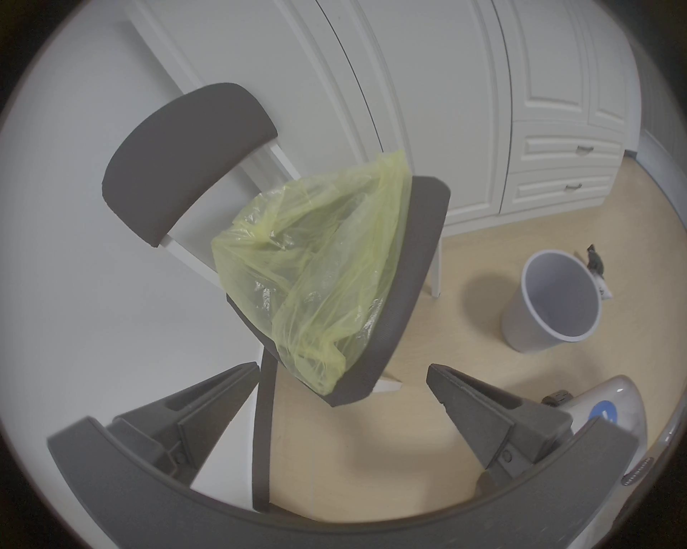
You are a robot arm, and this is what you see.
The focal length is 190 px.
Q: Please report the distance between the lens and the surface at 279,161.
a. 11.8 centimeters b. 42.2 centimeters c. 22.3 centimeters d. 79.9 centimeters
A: b
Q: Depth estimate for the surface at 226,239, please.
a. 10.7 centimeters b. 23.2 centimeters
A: b
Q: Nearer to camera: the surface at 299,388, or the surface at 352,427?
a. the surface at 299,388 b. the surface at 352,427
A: b
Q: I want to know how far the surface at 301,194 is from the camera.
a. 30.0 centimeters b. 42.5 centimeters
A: a
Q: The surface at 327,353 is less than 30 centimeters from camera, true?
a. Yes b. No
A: a
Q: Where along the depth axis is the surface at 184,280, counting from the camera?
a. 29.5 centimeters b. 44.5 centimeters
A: b
